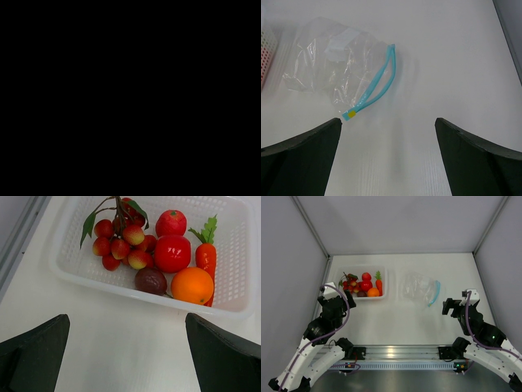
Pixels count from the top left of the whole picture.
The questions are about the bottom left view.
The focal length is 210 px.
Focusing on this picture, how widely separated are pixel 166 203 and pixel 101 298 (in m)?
0.249

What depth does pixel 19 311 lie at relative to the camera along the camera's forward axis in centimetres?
39.5

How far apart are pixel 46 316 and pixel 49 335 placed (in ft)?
1.012

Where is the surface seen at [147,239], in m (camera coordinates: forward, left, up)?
(0.413, -0.035, 0.109)

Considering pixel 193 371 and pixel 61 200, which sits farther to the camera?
pixel 61 200

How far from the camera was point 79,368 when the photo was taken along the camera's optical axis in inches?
14.60

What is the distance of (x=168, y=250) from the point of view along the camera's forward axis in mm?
385

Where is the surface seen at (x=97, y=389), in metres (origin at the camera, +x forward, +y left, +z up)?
(0.362, 0.059, -0.170)

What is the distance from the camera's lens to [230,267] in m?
0.400

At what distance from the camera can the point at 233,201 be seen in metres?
0.411

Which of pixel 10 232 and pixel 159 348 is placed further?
pixel 10 232

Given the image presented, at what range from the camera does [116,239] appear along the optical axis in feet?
1.248

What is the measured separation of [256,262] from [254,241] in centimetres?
4.5

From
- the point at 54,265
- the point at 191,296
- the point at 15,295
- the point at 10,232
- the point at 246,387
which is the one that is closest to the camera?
the point at 246,387

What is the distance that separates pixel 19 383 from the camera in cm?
8.2

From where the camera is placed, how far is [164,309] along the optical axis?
42.3 cm

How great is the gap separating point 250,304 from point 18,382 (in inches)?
13.65

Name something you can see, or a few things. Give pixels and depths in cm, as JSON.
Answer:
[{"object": "carrot", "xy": [206, 256], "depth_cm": 42.6}]
